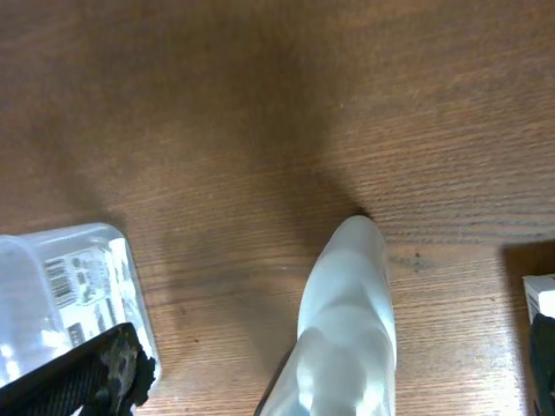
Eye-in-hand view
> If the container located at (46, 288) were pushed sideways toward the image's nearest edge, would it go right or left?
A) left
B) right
A) left
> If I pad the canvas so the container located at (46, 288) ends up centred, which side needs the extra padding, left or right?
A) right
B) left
B) left
